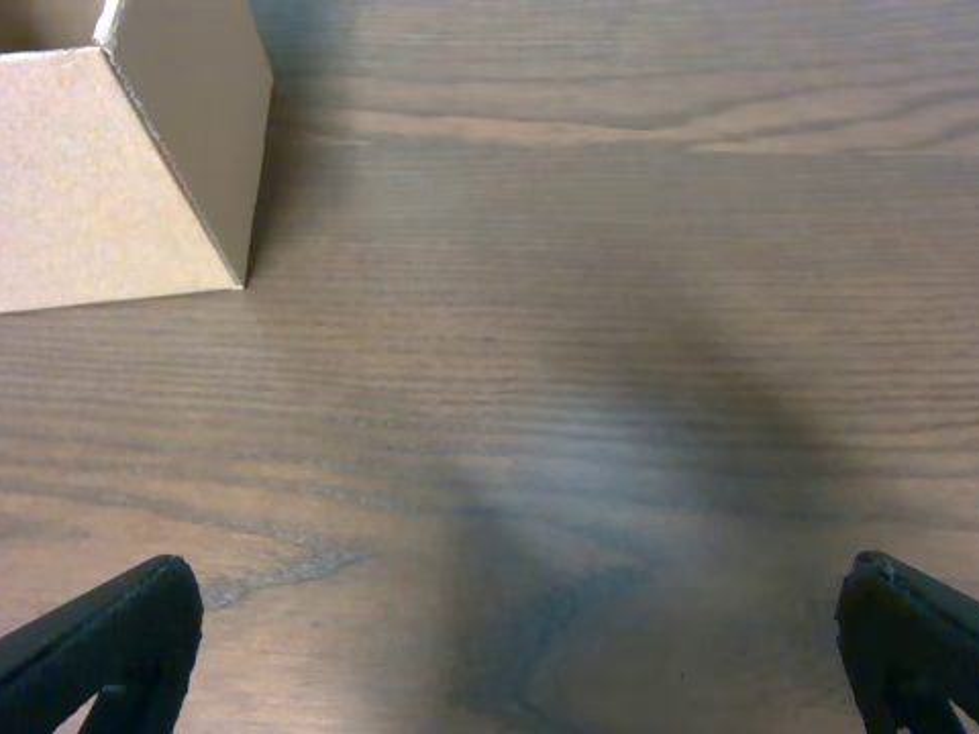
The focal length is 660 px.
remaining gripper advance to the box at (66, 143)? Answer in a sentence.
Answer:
Moving straight along its axis, the tool tip reaches the level of the box at (66, 143) after 12cm.
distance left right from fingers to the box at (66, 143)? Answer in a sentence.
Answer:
The horizontal offset in the image from the tool tip to the box at (66, 143) is 13cm to the left.
